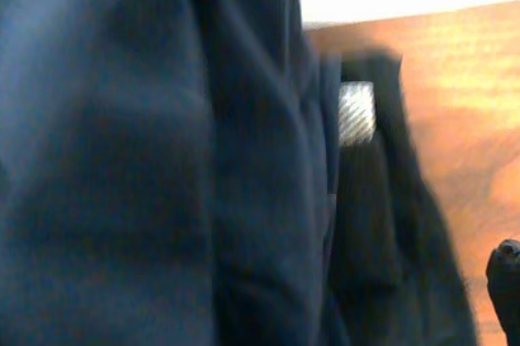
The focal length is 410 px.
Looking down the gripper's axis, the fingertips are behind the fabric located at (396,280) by 0.034 meters.
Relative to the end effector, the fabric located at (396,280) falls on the right.
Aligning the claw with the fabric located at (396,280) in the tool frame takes 0.036 meters right and 0.042 meters down.
